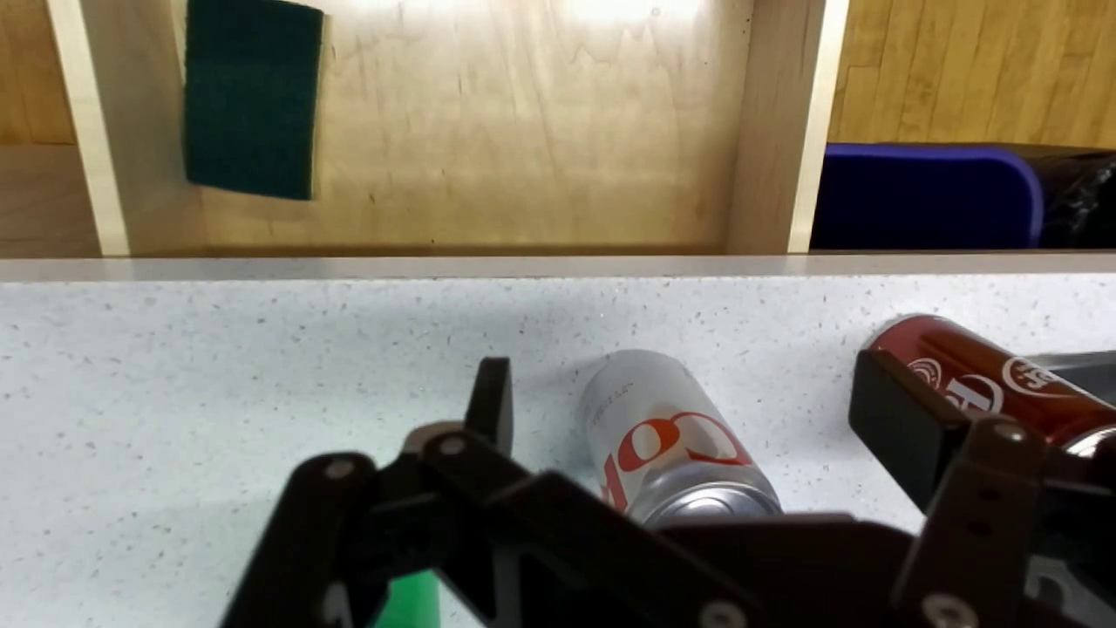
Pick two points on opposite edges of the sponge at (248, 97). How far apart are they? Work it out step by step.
Real size ≈ 7.2 cm
Opposite edges: (186, 94), (316, 101)
Size in pixels = √((316 − 186)² + (101 − 94)²) = 130 px
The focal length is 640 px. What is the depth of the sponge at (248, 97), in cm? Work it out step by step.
Depth = focal length × real size / size in pixels = 640 × 7.2 / 130 = 35.4 cm
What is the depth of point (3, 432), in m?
0.273
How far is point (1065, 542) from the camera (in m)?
0.115
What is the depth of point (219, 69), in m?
0.368
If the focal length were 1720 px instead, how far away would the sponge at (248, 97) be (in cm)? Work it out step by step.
Depth = focal length × real size / size in pixels = 1720 × 7.2 / 130 = 95.3 cm
